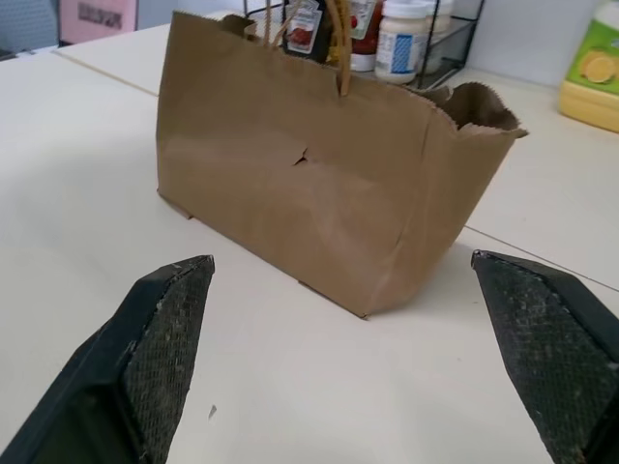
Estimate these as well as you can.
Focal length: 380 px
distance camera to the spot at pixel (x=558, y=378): 6.9 cm
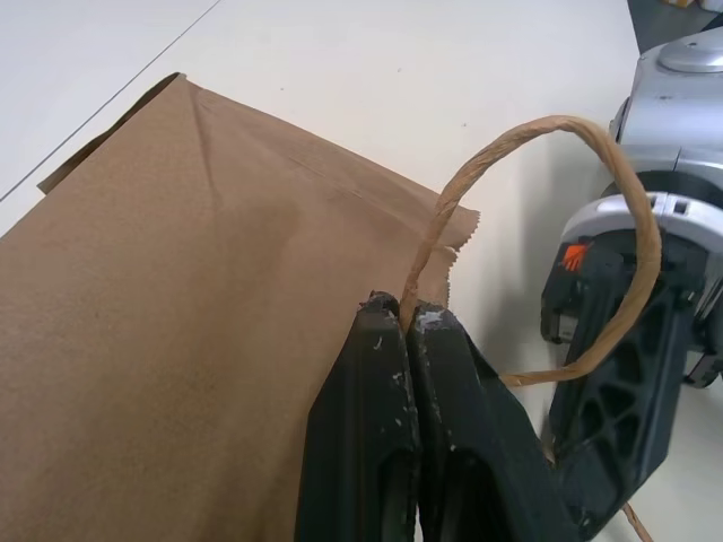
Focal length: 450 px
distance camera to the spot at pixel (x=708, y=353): 15.2 cm
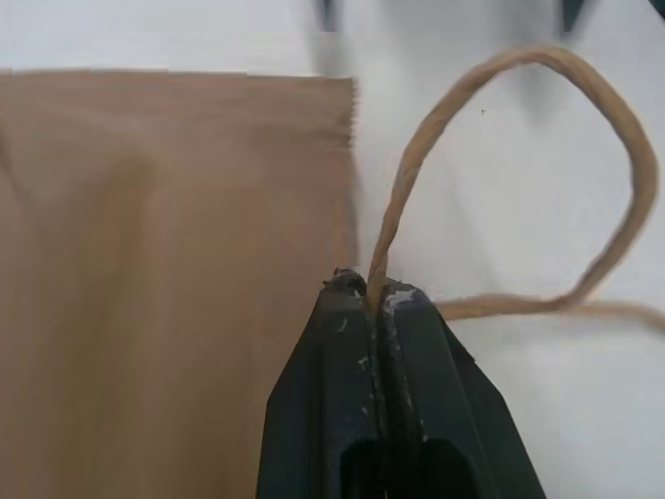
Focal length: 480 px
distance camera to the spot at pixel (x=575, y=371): 13.6 cm
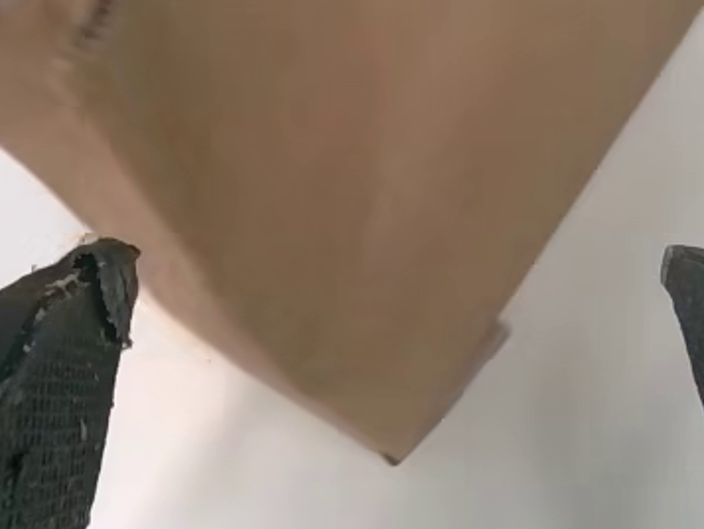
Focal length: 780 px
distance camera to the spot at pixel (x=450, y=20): 16.5 cm
